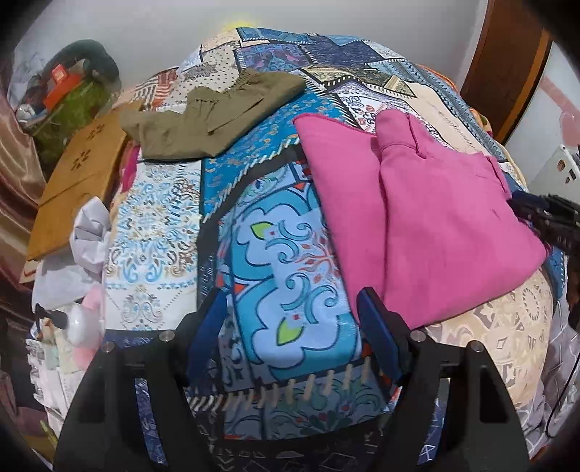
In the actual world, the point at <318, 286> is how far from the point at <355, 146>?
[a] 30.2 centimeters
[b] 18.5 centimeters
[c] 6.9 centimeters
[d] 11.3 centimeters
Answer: [d]
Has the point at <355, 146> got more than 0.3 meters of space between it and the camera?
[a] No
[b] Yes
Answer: [a]
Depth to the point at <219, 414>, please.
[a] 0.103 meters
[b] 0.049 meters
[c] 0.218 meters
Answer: [a]
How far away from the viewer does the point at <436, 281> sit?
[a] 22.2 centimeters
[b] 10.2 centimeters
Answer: [b]
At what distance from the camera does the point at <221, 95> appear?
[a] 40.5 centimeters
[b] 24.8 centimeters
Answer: [a]
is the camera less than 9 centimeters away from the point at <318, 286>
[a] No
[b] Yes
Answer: [a]
